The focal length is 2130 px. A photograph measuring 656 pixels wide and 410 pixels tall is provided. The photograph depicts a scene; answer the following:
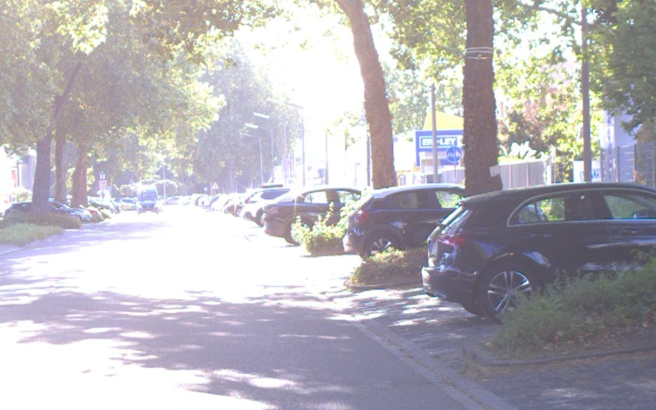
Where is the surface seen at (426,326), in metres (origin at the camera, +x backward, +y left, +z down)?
(-22.13, -1.01, 1.25)

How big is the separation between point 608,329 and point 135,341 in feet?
16.2

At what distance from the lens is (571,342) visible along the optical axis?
17488mm

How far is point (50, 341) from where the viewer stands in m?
20.3

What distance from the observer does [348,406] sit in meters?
14.6

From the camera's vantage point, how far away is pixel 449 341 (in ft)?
65.2

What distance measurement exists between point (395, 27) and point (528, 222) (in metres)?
25.5

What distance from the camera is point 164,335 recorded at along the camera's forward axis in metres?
21.3

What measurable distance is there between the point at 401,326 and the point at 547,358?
17.8 feet

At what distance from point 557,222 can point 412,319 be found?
1.91 metres

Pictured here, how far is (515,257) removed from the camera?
22.7 metres

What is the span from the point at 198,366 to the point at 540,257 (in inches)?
247

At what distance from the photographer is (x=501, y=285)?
22.7 metres

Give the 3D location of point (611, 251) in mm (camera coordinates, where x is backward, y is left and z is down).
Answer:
(-22811, -3000, 485)

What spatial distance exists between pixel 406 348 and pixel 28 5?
4481 centimetres

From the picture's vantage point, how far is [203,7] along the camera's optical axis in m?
34.6

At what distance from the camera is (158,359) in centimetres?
1847

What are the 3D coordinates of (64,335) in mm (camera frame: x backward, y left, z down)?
(-21283, 2639, 1299)
